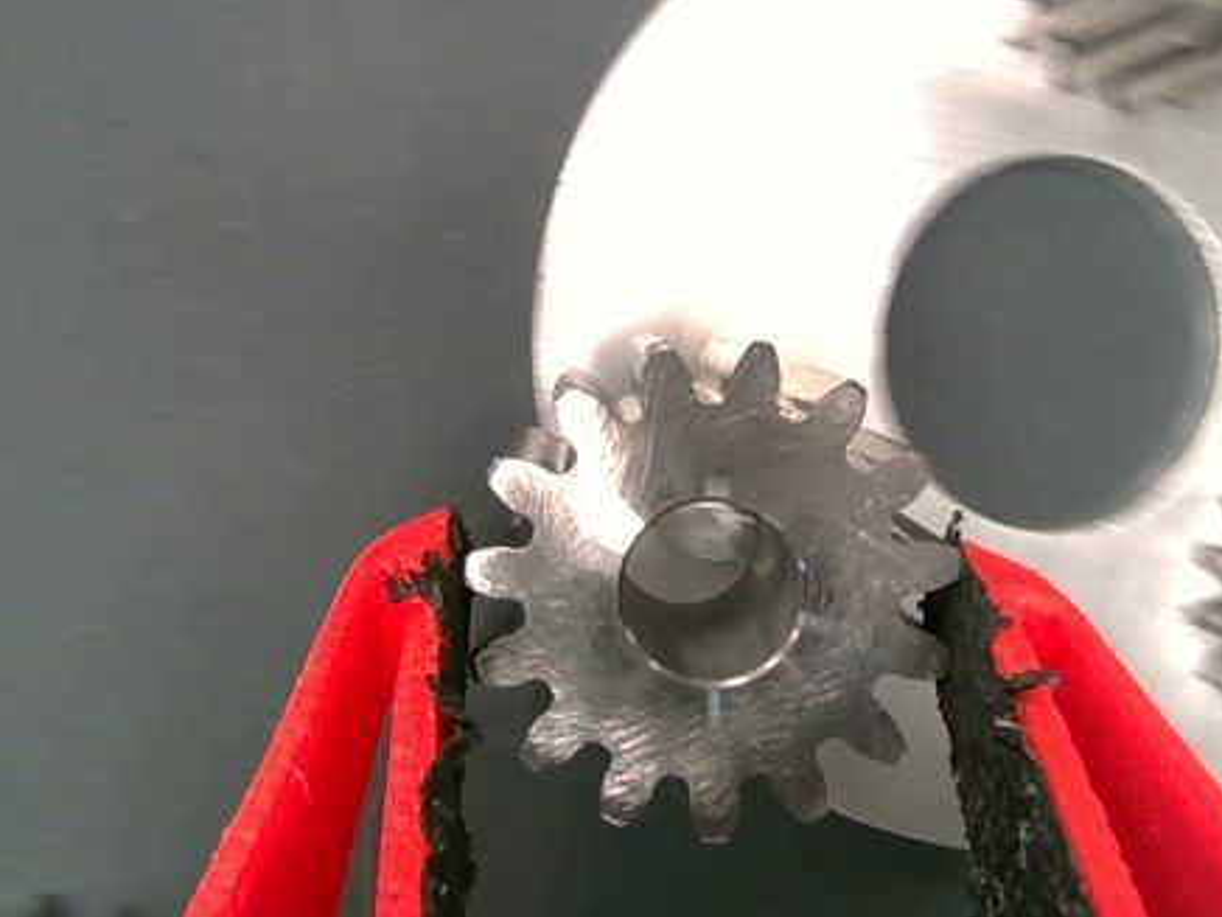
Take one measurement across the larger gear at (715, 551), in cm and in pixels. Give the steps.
True size ≈ 3.5 cm
Edges: (675, 774), (753, 346)
Apparent size = √((753 − 675)² + (774 − 346)²) = 435 px
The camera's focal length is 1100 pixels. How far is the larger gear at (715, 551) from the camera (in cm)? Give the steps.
Depth = focal length × true size / apparent size = 1100 × 3.5 / 435 = 8.9 cm
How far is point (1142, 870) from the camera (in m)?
0.071
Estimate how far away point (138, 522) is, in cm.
14.5
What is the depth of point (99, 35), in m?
0.144
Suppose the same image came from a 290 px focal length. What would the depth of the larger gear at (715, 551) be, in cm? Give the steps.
Depth = focal length × true size / apparent size = 290 × 3.5 / 435 = 2.3 cm
